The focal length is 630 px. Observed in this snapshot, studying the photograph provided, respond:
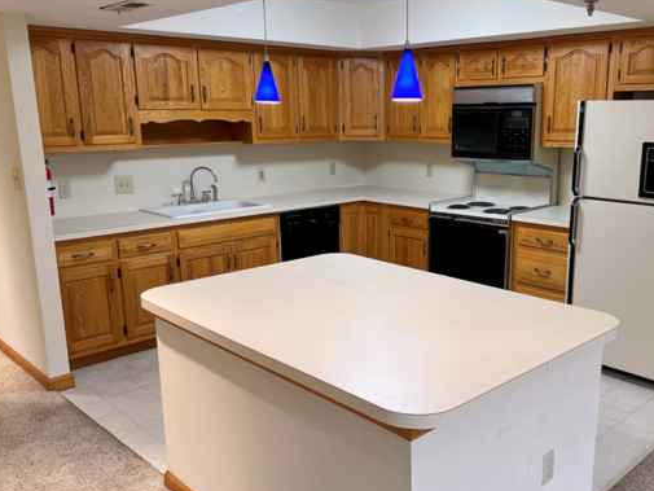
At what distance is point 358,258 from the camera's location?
288cm

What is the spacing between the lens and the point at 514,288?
13.3 feet

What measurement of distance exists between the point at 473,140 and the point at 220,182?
6.36 ft

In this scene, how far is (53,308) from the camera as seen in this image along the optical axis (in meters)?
3.52

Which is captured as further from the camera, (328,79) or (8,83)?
(328,79)

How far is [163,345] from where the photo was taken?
8.15 ft

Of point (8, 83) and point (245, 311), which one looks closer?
point (245, 311)

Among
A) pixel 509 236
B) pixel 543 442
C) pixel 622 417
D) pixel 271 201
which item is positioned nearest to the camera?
pixel 543 442

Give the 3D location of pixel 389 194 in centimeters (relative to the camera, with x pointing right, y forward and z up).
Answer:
(52, 516, 42)

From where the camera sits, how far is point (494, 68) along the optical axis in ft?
14.1

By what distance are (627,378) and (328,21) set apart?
3249 millimetres

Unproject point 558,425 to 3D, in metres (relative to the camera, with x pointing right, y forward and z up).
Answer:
(0.74, 1.94, -0.57)

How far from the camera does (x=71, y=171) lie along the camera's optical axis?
13.9 feet

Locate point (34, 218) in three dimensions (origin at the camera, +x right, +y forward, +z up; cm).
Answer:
(-148, 335, 14)

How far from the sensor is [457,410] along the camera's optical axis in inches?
55.2

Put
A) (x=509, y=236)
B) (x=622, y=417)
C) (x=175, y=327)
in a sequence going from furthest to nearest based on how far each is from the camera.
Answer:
(x=509, y=236)
(x=622, y=417)
(x=175, y=327)

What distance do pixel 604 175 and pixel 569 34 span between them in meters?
1.09

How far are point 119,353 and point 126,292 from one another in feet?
1.37

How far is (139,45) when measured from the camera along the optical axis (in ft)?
13.4

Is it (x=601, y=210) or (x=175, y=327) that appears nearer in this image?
(x=175, y=327)

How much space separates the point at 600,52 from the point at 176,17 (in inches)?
103

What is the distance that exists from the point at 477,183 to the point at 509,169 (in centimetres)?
34

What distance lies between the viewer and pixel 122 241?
12.8 ft
